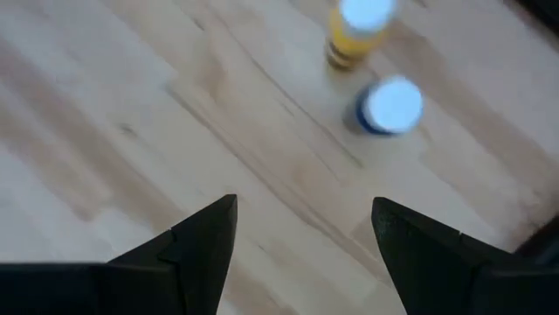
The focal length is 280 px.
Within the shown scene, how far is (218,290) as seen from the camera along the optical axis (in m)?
0.086

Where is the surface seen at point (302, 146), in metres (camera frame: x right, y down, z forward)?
(0.020, -0.011, 0.250)

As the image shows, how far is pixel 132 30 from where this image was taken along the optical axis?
0.849 ft

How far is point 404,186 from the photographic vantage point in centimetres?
24.3

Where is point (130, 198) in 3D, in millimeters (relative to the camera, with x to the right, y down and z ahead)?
(-145, 38, 273)

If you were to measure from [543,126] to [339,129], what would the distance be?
0.163 m

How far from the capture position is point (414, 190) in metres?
0.242

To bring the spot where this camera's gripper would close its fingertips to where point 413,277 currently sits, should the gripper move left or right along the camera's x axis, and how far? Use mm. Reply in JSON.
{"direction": "right", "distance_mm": 27}

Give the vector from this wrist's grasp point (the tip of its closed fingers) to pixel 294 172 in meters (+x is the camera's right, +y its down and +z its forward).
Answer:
(0.003, -0.006, 0.144)

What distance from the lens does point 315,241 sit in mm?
256

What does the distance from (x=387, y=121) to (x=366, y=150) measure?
0.331 ft

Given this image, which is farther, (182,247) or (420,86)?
(420,86)

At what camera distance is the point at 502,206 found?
235 mm

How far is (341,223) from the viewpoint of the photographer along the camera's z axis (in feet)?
0.826

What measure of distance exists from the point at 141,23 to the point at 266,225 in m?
0.218

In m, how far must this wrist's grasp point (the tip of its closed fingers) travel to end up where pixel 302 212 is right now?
0.149

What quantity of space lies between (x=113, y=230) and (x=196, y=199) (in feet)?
0.304

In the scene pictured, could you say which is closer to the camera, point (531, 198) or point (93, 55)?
point (531, 198)

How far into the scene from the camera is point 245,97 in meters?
0.252

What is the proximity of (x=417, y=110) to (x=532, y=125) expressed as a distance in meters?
0.160

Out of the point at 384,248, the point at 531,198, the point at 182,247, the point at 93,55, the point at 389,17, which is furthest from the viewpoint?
the point at 93,55

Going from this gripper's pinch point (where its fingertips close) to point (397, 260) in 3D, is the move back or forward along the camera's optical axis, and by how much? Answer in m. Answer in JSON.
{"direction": "back", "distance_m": 0.022}

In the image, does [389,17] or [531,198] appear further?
[531,198]

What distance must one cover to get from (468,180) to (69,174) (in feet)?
1.212

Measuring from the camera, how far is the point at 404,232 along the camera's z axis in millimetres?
83

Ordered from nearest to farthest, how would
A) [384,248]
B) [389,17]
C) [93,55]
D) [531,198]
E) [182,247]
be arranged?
1. [182,247]
2. [384,248]
3. [389,17]
4. [531,198]
5. [93,55]

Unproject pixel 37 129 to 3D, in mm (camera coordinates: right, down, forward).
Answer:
(-239, -29, 277)
